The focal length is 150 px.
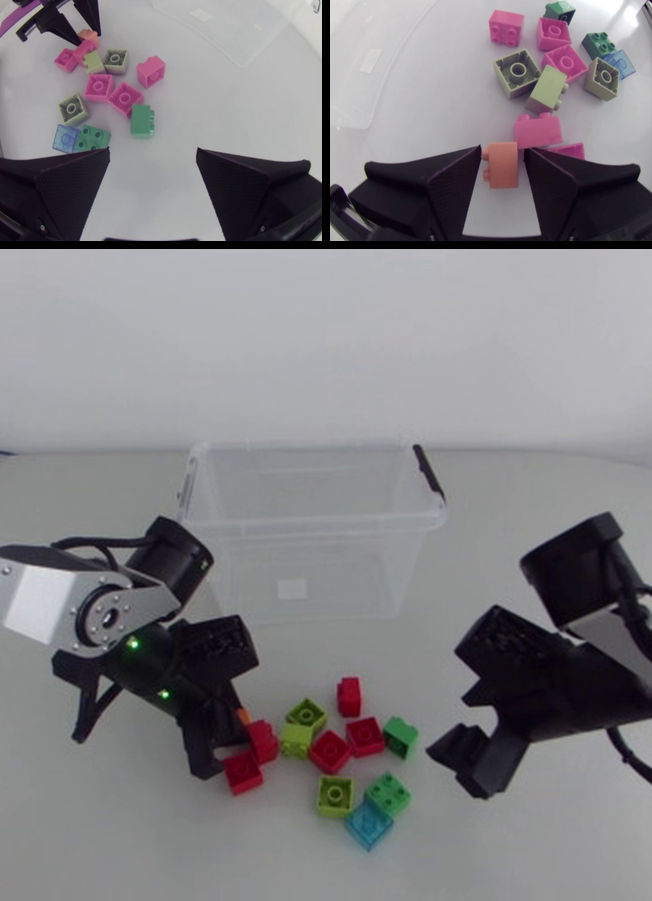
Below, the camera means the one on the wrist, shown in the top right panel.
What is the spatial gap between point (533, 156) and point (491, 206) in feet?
0.223

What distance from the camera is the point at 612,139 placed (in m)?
0.119

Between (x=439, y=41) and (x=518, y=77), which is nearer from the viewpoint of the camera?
(x=518, y=77)

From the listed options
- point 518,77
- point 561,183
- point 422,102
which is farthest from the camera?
point 422,102

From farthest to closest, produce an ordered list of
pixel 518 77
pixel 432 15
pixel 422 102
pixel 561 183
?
pixel 432 15, pixel 422 102, pixel 518 77, pixel 561 183

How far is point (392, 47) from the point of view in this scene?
0.161 m

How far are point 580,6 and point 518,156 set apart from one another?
0.237 m

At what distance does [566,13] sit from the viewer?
120 mm

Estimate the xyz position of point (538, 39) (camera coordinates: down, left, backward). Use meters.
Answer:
(-0.084, -0.048, -0.136)

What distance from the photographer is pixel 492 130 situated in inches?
5.16

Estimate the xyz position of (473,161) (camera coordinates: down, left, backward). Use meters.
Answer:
(0.026, 0.011, -0.093)

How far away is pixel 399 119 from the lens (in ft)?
0.459

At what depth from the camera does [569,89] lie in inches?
5.20

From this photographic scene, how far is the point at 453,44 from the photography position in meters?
0.151

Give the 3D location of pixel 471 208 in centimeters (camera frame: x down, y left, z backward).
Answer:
(7.9, 1.9, -12.0)

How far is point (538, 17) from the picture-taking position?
15.1 centimetres

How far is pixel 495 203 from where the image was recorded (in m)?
0.119

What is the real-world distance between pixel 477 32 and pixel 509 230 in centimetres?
20.8

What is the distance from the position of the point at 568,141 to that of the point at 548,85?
0.056 m

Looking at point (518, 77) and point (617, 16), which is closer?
point (518, 77)

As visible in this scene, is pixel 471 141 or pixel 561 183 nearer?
pixel 561 183

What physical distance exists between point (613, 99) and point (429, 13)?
0.874 feet

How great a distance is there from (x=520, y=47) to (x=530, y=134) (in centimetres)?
9.7
